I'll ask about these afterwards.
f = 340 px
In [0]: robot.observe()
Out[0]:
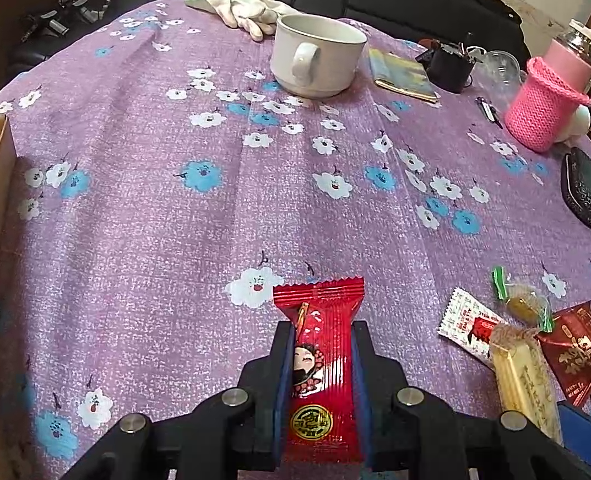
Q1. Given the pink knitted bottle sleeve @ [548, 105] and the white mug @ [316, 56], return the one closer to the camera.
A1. the white mug

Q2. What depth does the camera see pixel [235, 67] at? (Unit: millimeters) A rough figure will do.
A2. 316 millimetres

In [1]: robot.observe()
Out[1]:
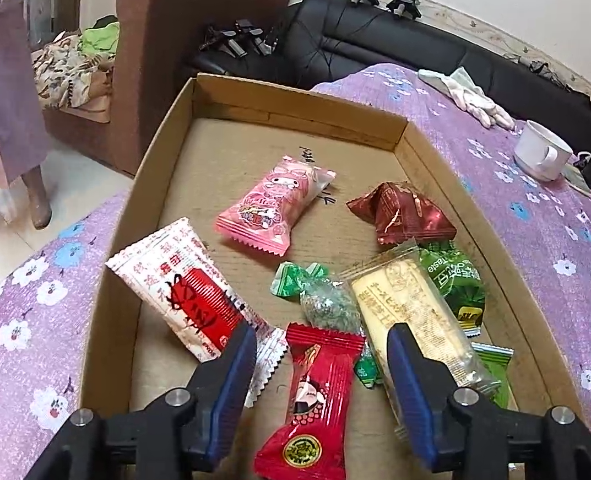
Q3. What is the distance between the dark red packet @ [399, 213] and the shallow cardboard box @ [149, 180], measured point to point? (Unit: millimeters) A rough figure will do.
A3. 140 millimetres

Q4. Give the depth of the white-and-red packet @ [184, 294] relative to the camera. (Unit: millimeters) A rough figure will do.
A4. 119 millimetres

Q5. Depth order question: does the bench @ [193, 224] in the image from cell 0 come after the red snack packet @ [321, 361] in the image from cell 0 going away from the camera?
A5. yes

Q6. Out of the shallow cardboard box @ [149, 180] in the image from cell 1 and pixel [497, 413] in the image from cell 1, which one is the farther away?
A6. the shallow cardboard box @ [149, 180] in the image from cell 1

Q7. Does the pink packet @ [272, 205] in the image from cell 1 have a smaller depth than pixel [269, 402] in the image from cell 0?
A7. no

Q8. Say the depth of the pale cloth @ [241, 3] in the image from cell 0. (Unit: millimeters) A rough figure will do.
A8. 384 millimetres

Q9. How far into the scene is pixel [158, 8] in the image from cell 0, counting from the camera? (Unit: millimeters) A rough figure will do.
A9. 401 millimetres

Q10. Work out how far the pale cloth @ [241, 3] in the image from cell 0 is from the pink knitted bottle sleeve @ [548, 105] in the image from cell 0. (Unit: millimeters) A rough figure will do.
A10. 425 millimetres

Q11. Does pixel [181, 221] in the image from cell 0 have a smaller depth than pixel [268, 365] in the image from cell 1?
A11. no

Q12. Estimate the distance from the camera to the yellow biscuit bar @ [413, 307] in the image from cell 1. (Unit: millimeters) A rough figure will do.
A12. 142 millimetres

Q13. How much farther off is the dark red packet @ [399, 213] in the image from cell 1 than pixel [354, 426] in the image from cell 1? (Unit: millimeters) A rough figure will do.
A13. 63 millimetres

